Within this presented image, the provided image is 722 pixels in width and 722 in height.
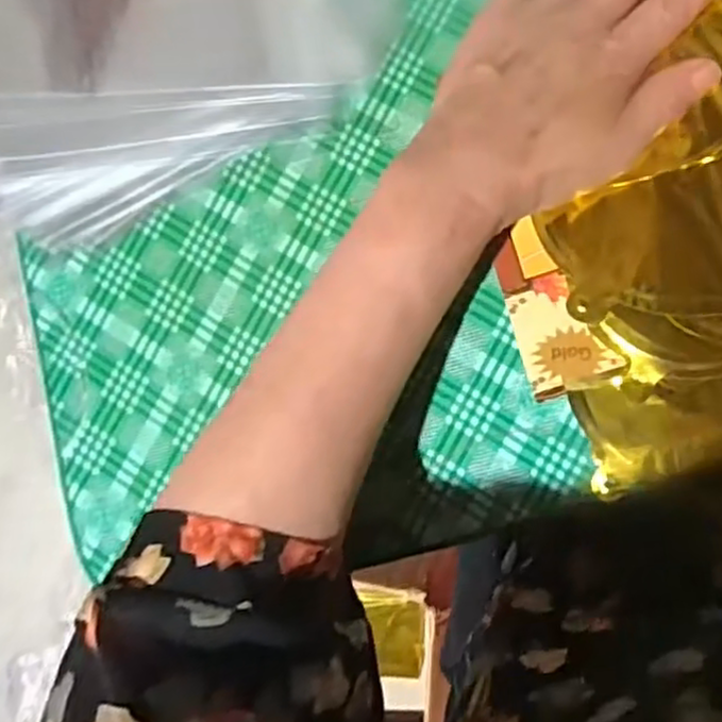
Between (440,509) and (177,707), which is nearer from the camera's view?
(177,707)

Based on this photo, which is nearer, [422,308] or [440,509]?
[422,308]

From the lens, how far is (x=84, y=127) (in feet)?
1.300

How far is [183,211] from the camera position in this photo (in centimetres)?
39.2

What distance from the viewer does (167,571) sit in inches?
11.92

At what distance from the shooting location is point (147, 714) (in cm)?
28.5

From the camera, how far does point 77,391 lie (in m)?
0.422

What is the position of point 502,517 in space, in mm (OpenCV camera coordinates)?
(69, 69, 352)

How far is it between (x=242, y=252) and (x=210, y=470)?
0.120 meters

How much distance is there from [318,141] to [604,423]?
0.195 m

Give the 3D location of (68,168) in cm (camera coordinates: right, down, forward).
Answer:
(-14.6, -10.5, 40.6)

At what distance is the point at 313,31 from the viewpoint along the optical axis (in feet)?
1.177

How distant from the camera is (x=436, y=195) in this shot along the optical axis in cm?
29.0

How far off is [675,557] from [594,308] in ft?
0.498

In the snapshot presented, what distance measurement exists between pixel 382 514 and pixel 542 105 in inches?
7.98

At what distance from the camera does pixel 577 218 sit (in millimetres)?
322

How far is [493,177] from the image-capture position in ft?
0.957

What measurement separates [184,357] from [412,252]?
155 mm

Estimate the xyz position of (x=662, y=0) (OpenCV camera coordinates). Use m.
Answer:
(0.134, -0.162, 0.282)

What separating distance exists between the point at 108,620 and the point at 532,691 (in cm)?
16.5

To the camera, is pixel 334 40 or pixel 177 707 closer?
pixel 177 707
